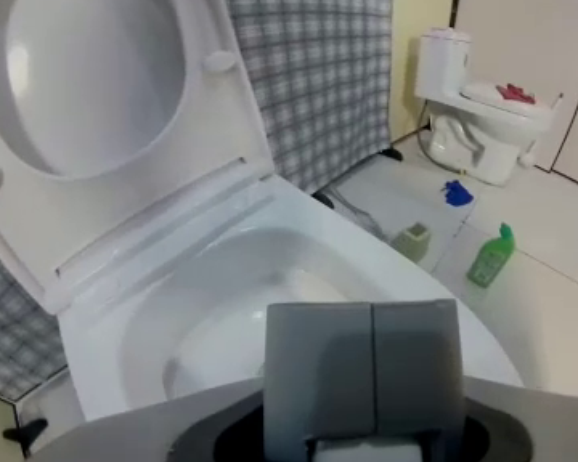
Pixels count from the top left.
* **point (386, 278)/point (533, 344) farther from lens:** Point (533, 344).
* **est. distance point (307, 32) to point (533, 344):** 112.5 cm.
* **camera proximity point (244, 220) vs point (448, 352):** Point (448, 352).
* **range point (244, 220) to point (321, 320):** 26.7 cm.
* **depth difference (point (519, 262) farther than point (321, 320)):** 53.8 cm.
